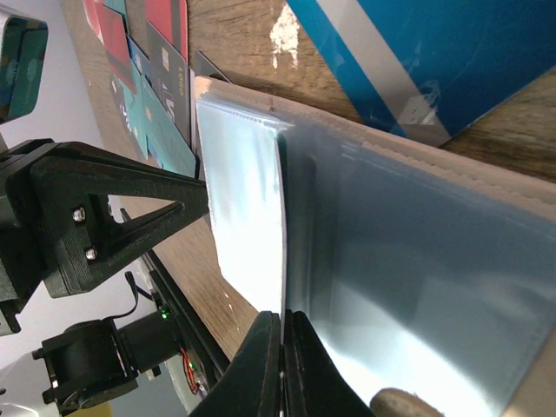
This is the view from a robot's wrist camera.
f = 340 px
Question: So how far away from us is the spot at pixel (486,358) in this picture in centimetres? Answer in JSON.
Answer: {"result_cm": 6.8}

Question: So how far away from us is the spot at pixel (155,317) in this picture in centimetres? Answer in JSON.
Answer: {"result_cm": 42.7}

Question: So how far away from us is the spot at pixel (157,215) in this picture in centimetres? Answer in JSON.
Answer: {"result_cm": 18.6}

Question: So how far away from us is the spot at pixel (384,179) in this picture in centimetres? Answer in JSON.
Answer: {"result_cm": 7.8}

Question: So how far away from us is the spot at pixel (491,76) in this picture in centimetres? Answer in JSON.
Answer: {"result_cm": 5.9}

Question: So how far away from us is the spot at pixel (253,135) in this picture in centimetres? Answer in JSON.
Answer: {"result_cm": 11.8}

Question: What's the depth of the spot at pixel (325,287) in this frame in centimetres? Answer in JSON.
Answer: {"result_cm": 11.5}

